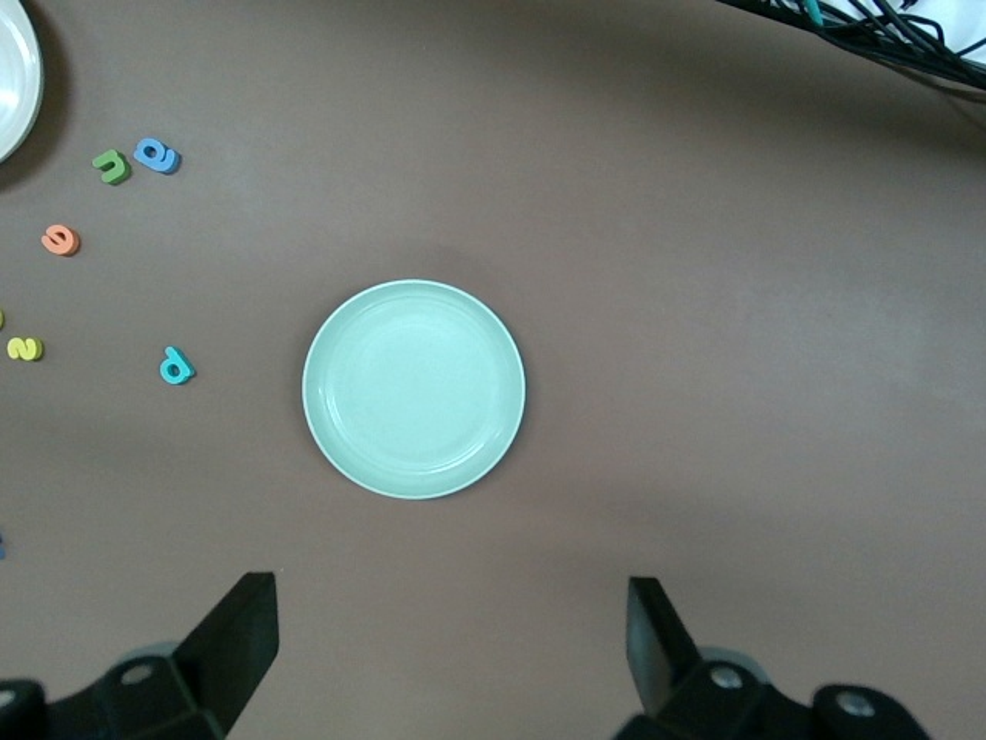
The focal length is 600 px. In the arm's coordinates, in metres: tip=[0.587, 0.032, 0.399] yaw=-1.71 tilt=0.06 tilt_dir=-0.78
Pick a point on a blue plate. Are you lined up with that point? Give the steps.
Blue plate: at (412, 384)
Going straight down, the gripper lands at: (465, 409)
Gap right in the picture ≈ -0.050 m
Gap up in the picture ≈ 0.024 m
Picture right, in the arm's axes = (cos(yaw), sin(yaw)) = (cos(-1.71), sin(-1.71)) = (-0.139, -0.990)
Picture up, in the arm's axes = (-sin(yaw), cos(yaw)) = (0.990, -0.139)
Move = gap right × picture right + gap up × picture up = -0.050 × (-0.139, -0.990) + 0.024 × (0.990, -0.139) = (0.031, 0.046) m
New position = tip + move = (0.587, 0.032) + (0.031, 0.046) = (0.618, 0.078) m
Distance to move = √(0.031² + 0.046²) = 0.055 m
Lined up (within 0.02 m)? 0.055 ≥ 0.02, so no
